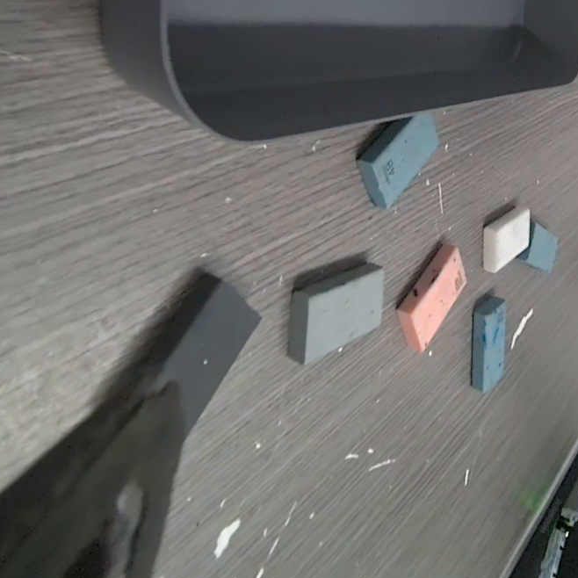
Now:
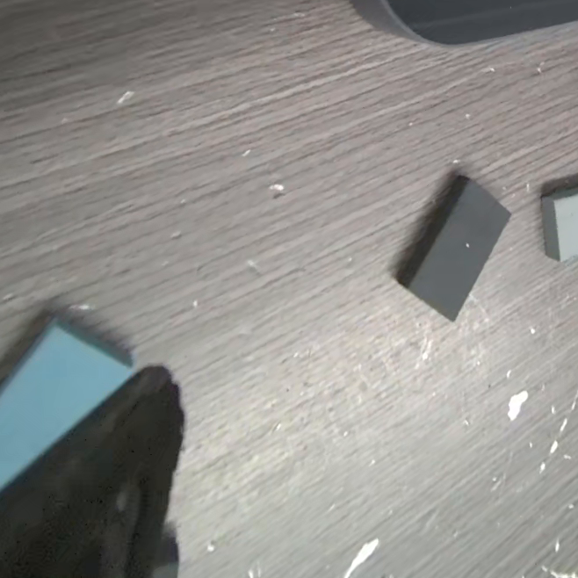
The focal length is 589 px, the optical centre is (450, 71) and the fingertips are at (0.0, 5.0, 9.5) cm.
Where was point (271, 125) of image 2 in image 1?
out of view
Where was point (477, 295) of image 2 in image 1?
[205, 417]
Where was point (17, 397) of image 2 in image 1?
out of view
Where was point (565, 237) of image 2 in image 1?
[313, 337]
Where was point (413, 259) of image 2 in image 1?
[131, 383]
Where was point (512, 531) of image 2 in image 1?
out of view
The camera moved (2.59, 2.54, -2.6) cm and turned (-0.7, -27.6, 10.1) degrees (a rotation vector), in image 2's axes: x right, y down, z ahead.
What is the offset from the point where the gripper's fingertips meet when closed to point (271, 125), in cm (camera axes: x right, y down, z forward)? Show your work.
Match in image 1: out of view, so can't triangulate
Estimated depth ≈ 19.8 cm
Right of the camera = (x − centre x) × depth / focal length = (271 − 450) × 19.8 / 589 = -6.0 cm
Down from the camera = (y − centre y) × depth / focal length = (125 − 71) × 19.8 / 589 = 1.8 cm
From the fingertips = (right, down, depth) − fingertips = (-6.0, 1.8, 19.8) − (0.0, 5.0, 9.5) = (-6.0, -3.2, 10.3) cm
Between the fingers? no
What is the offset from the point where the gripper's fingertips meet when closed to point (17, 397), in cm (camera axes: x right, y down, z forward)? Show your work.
Match in image 1: out of view, so can't triangulate
Estimated depth ≈ 15.4 cm
Right of the camera ≈ -11.4 cm
Down from the camera ≈ 8.0 cm
From the fingertips = (right, down, depth) − fingertips = (-11.4, 8.0, 15.4) − (0.0, 5.0, 9.5) = (-11.4, 3.0, 5.9) cm
Between the fingers? no
